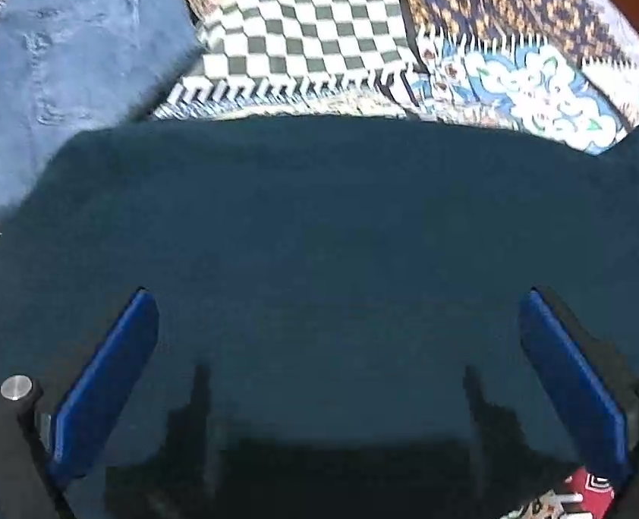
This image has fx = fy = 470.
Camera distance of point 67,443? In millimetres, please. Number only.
69
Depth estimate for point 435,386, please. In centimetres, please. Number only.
17.5
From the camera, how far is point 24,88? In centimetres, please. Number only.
32.7
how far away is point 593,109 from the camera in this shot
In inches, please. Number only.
13.4
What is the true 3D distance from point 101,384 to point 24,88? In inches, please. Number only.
14.3
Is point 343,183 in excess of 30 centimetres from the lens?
no
